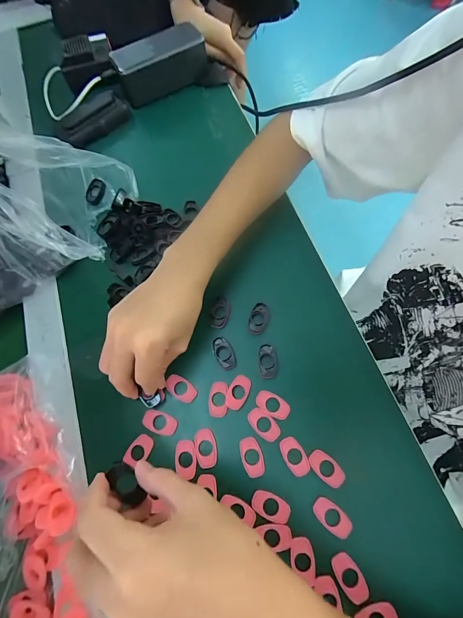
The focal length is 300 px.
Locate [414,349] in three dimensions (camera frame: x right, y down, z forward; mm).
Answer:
(195, 44, 323)

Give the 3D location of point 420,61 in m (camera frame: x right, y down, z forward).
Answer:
(0.132, -0.172, 0.211)

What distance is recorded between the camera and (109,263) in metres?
0.349

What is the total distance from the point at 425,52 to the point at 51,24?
0.594 m

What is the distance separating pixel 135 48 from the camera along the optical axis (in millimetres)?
430

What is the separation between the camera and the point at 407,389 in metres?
0.319

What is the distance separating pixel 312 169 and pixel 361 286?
0.152m

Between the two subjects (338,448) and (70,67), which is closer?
(338,448)

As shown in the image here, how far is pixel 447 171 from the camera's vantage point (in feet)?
0.756

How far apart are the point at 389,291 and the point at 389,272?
0.030 meters

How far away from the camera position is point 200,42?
43.1 centimetres

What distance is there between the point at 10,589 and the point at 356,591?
0.289 metres

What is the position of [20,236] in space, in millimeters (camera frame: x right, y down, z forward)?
(-222, -76, 320)

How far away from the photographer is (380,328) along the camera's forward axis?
14.52 inches

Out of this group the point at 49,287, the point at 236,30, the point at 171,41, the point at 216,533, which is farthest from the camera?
the point at 236,30

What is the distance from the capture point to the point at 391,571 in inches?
9.86

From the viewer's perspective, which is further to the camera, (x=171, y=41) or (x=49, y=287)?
(x=171, y=41)

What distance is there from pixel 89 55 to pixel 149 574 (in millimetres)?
597

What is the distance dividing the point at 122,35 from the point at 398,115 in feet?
2.489

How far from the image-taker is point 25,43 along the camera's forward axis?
1.644ft

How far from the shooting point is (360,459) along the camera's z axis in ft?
1.079

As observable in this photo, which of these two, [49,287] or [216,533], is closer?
[216,533]

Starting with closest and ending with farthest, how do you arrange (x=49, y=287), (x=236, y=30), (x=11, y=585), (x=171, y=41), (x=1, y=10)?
(x=11, y=585)
(x=49, y=287)
(x=171, y=41)
(x=1, y=10)
(x=236, y=30)
